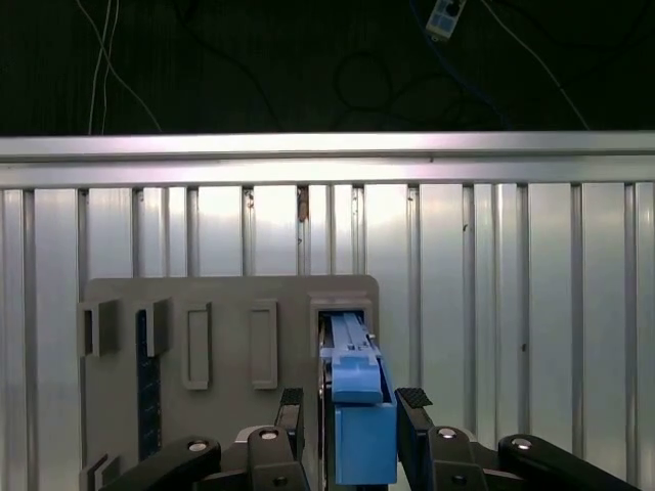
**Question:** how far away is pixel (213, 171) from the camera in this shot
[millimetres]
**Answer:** Roughly 292mm.

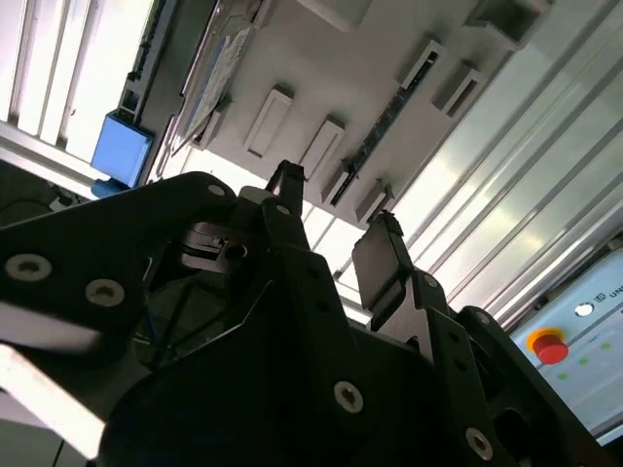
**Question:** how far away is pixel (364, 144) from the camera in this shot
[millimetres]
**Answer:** Roughly 311mm.

